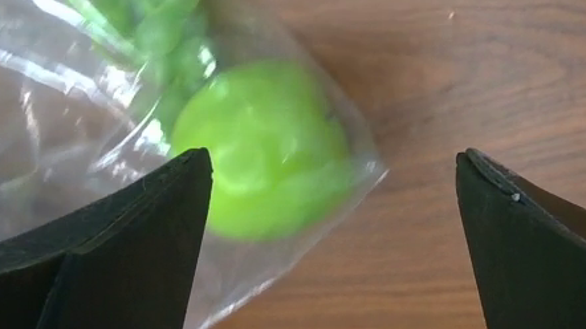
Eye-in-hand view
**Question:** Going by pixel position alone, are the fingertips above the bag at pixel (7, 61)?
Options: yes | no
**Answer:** no

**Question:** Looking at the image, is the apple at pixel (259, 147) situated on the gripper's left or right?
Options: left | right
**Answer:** left

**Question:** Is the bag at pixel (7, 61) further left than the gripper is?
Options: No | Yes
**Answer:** Yes

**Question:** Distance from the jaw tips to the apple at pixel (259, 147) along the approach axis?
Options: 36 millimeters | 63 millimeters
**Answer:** 36 millimeters

